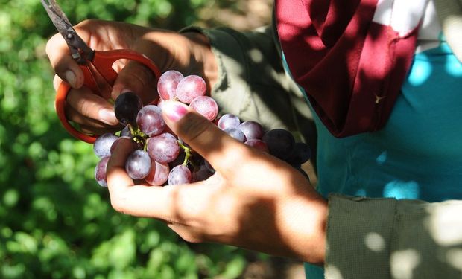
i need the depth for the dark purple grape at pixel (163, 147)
63.4 centimeters
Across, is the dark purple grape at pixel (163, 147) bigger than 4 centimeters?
no
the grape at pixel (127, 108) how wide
2.3 centimeters
